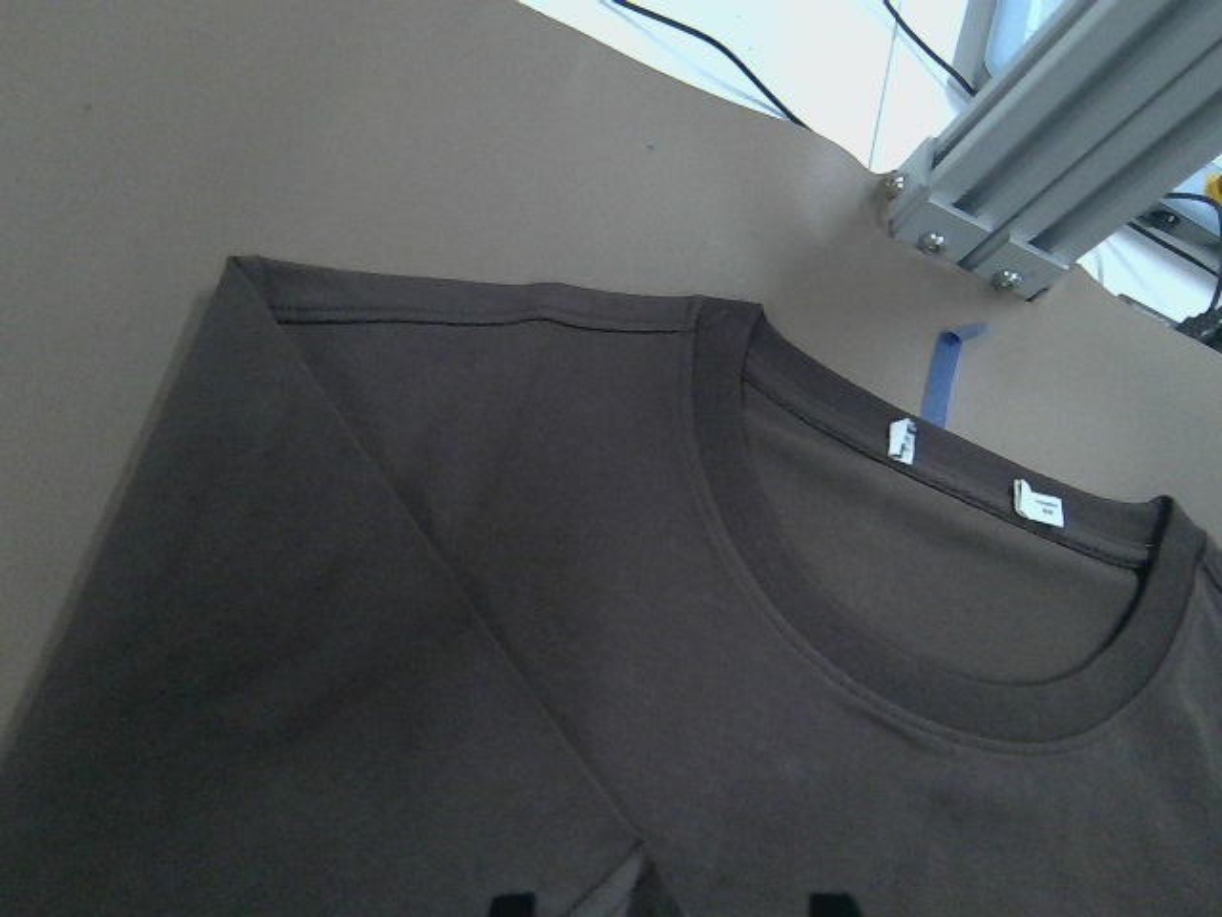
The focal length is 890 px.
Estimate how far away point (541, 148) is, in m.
0.298
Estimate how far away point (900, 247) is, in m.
0.332
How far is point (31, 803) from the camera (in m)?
0.187
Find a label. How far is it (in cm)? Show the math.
Pixel: (1041, 507)
Edges: (1015, 494), (1063, 518)
Apparent span = sqrt((1063 - 1015)^2 + (518 - 494)^2) = 54 px
Actual span ≈ 1.9 cm
Distance from the camera = focal length * actual span / apparent span = 890 * 1.9 / 54 = 31.3 cm
